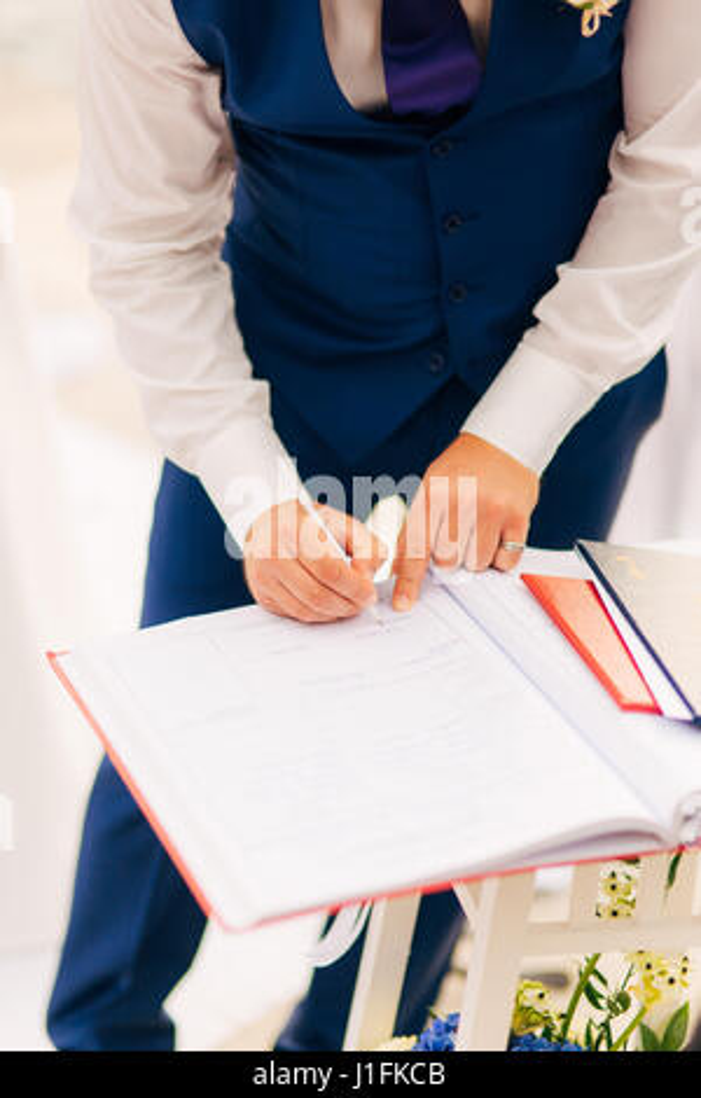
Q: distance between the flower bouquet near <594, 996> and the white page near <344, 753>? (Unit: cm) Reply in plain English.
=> The actual distance between the flower bouquet near <594, 996> and the white page near <344, 753> is close to 28.2 centimetres.
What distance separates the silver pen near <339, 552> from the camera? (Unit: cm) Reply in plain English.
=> The camera sees the silver pen near <339, 552> at a depth of 135.2 centimetres.
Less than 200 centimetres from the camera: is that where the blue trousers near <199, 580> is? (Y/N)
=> Y
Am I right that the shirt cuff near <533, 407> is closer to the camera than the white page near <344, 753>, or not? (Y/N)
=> N
